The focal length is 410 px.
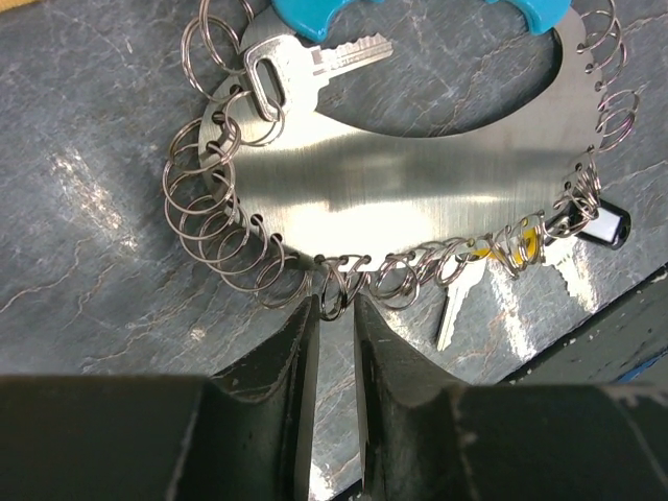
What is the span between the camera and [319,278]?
16.0 cm

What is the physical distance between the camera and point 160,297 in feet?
0.458

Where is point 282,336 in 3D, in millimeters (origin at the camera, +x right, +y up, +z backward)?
(-14, -21, -102)

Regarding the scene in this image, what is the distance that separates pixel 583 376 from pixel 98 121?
0.920 ft

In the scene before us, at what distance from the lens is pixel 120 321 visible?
0.450 feet

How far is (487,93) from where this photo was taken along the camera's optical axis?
0.531 feet

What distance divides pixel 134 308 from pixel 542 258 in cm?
17.9

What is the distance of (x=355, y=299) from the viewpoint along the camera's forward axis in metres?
0.146

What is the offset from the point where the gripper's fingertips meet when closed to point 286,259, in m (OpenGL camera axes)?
(-0.018, 0.016, -0.002)

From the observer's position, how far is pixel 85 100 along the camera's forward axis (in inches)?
4.49

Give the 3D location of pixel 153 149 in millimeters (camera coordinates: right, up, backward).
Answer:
(-57, 31, -125)

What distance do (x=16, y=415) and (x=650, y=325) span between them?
0.320 metres

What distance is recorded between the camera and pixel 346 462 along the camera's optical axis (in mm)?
198

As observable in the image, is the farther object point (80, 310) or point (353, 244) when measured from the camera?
point (353, 244)

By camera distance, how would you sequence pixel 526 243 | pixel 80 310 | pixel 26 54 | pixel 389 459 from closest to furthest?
pixel 389 459, pixel 26 54, pixel 80 310, pixel 526 243

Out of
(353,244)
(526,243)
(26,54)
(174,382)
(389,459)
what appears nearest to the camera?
(174,382)

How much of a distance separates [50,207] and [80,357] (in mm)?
51

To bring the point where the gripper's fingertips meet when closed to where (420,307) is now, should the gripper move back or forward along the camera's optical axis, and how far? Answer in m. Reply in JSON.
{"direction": "forward", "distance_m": 0.035}

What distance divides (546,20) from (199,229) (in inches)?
5.88

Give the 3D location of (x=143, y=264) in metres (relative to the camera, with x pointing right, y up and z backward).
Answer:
(-0.065, -0.004, -0.134)

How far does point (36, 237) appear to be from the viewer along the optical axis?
0.395 feet

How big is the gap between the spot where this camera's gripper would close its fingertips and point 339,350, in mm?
35

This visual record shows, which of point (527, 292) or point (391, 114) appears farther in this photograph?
point (527, 292)

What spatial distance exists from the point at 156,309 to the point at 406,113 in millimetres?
114

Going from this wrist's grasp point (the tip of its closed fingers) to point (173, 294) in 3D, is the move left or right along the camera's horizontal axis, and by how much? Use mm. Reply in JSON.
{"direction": "left", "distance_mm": 56}

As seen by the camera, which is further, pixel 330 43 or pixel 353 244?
pixel 353 244

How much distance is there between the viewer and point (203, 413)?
34mm
